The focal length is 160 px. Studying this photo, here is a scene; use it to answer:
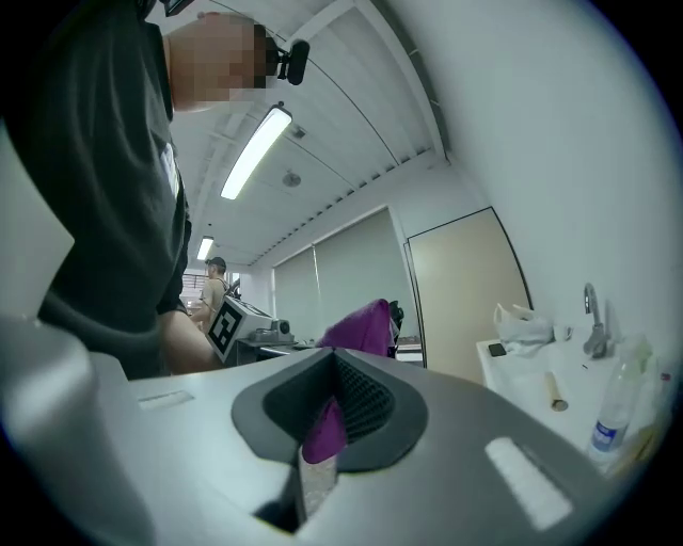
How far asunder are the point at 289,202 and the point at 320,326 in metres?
2.365

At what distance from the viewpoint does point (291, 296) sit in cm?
369.2

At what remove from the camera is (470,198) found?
61.23 inches

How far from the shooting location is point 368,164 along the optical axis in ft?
6.656

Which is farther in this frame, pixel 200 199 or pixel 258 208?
pixel 258 208

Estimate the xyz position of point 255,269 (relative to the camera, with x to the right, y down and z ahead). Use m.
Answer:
(-2.684, -0.036, 4.738)

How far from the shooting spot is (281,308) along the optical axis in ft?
12.801

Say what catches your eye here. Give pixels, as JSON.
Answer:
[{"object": "cloth", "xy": [356, 326]}]

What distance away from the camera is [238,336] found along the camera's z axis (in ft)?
0.501

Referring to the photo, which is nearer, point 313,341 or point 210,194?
point 210,194

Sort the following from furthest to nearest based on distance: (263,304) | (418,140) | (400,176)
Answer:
(263,304) > (400,176) > (418,140)

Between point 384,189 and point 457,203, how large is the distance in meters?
1.102

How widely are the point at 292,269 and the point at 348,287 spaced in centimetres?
168.4

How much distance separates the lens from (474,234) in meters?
1.223

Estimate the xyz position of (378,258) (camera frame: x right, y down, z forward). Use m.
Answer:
(0.597, -0.188, 2.502)

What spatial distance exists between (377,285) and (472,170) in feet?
6.358

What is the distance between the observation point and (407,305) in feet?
7.048

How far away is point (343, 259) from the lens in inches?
115.27
